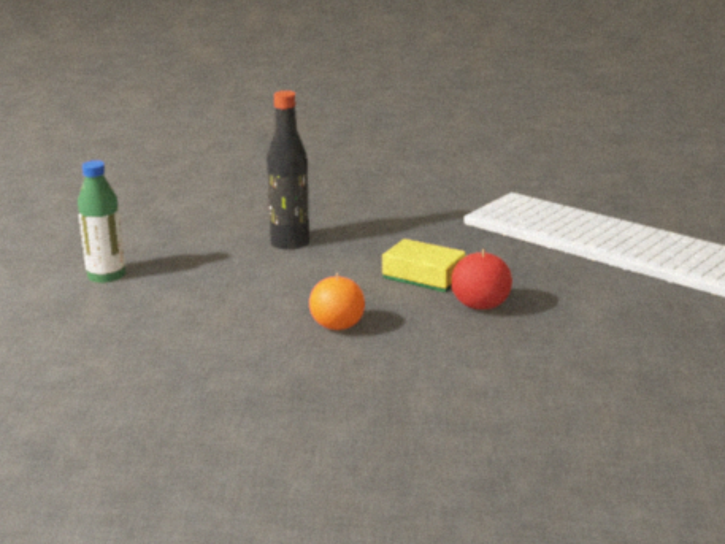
The distance from the bottle at pixel <287, 178> to the sponge at pixel <421, 265> is 0.24 metres.
Measured from the camera, the sponge at pixel <421, 265> is 1.42 metres away.
Of the point at <383, 448> and the point at <338, 259>, the more remote from the camera is the point at <338, 259>.
Between the point at <348, 316> and the bottle at pixel <287, 178>, the object deeper in the scene is the bottle at pixel <287, 178>.
